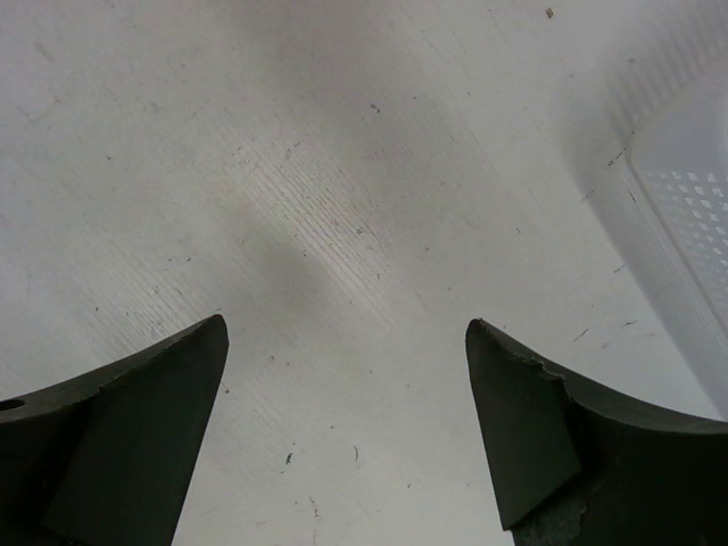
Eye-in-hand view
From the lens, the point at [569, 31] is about 30.3cm away.
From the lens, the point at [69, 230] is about 24.8cm away.
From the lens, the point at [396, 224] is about 29.1cm away.
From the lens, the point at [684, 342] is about 35.7cm away.
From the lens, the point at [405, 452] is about 31.2cm away.
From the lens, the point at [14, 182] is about 23.9cm away.
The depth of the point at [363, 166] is 28.2cm.
